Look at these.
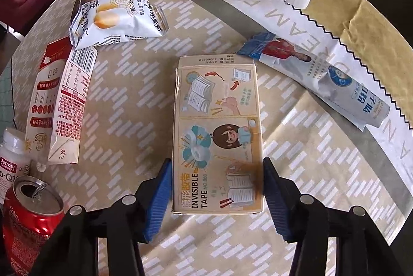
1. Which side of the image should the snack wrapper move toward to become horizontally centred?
left
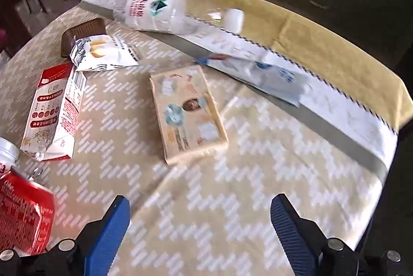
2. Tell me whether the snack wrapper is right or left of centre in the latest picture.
left
